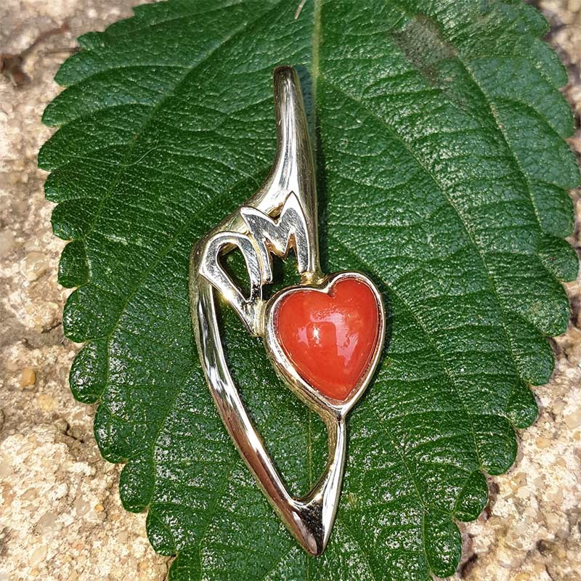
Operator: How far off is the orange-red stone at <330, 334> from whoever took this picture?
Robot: 0.099 m
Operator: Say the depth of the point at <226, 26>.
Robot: 0.114 m
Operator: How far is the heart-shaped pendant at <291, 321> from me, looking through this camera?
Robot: 0.099 m
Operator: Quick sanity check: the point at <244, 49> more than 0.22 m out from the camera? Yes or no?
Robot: no
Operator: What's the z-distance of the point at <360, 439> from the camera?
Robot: 0.101 m
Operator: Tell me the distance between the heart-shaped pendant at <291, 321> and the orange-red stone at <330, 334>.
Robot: 0.004 m
